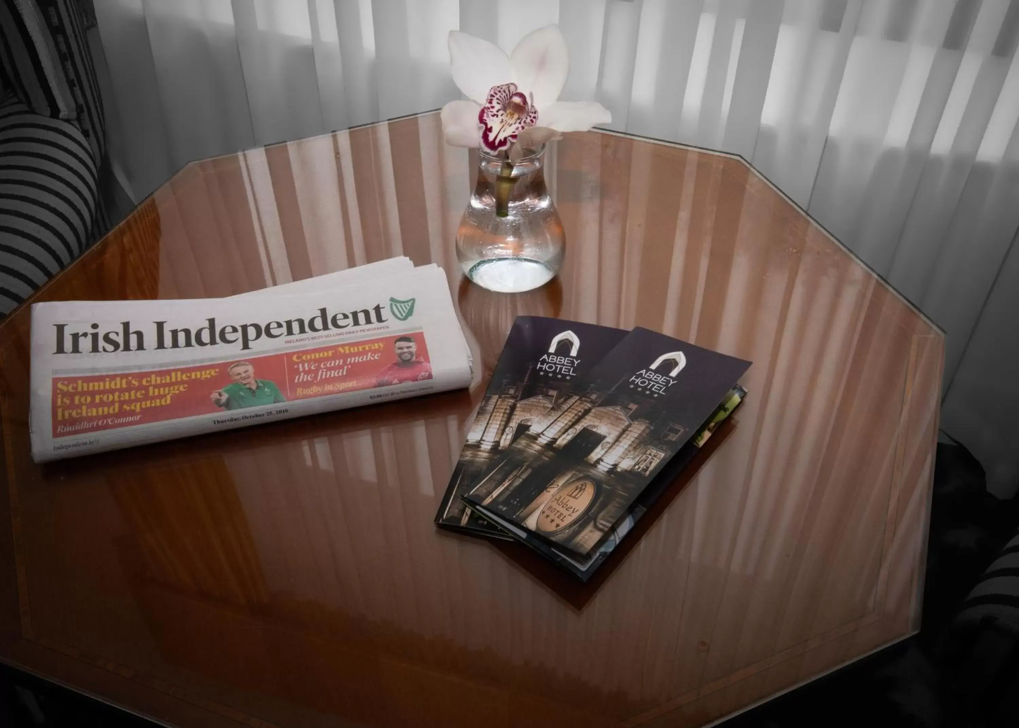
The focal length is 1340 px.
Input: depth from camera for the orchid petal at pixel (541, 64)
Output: Approximately 96.8 cm.
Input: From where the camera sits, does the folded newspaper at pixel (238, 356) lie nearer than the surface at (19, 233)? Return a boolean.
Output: True
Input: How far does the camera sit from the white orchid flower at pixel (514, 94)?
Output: Approximately 93.0 cm.
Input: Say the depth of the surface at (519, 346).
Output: Approximately 94.1 cm.
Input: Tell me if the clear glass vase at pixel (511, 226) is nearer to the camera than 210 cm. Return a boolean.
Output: True
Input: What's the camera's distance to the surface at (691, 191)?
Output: Approximately 111.0 cm.
